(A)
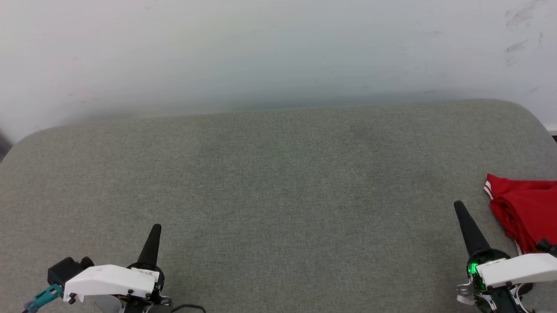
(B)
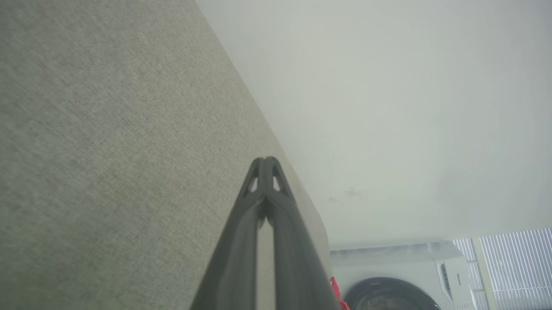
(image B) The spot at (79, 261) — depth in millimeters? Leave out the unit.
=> 119
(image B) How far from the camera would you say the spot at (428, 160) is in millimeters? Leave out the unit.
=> 738
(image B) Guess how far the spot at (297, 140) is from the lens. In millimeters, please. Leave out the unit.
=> 738
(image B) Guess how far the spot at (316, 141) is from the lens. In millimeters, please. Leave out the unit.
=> 732
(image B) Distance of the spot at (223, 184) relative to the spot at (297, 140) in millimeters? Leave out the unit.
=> 516
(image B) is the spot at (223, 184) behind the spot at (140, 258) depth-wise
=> Yep
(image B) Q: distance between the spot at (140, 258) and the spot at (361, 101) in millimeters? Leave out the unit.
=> 631
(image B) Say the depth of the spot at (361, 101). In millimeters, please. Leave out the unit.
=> 625
